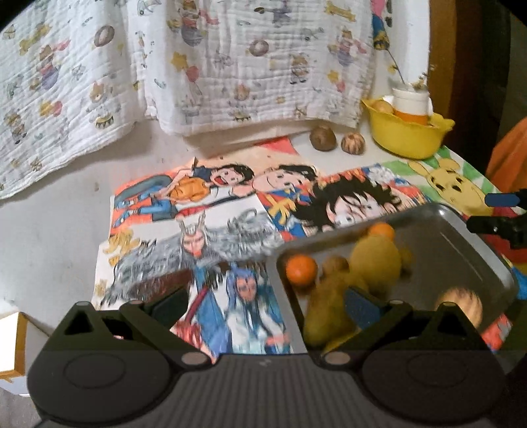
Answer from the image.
(1) Judging by the image, how wide do you think the small orange at pixel (301, 269) is? A rough figure will do.
Solution: 0.03 m
(2) What is the direct line distance between the cartoon drawings at pixel (204, 237) and the small orange at pixel (301, 269)? A rough figure will do.
Solution: 0.14 m
(3) please estimate depth for the small orange at pixel (301, 269)
A rough figure will do.
Solution: 0.25 m
(4) Report the depth value at the cartoon drawings at pixel (204, 237). A rough figure will do.
Solution: 0.32 m
